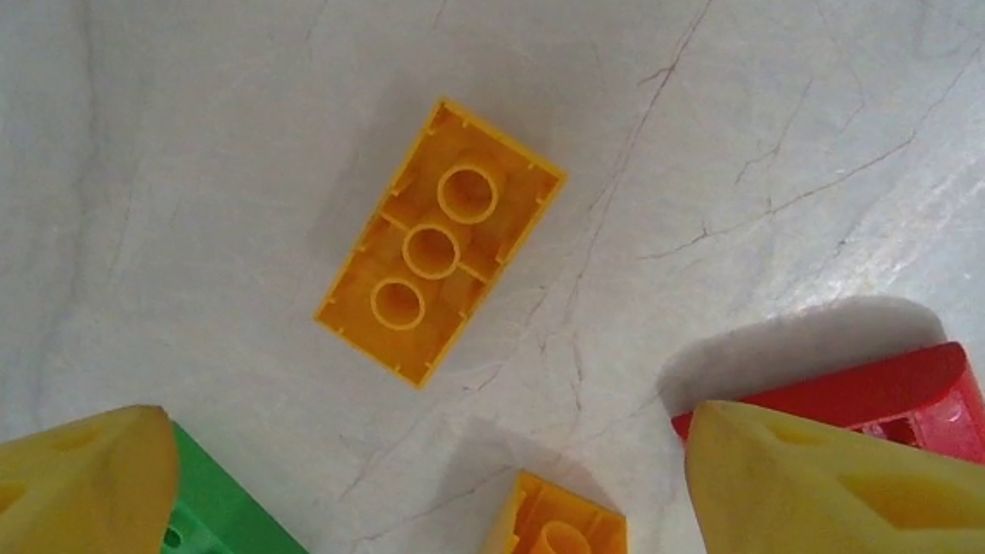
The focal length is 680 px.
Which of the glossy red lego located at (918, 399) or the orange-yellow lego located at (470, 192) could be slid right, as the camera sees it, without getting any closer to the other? the glossy red lego
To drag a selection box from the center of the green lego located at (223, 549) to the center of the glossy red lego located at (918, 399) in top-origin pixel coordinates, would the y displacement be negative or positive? negative
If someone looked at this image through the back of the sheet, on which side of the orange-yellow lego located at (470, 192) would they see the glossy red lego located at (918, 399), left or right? left
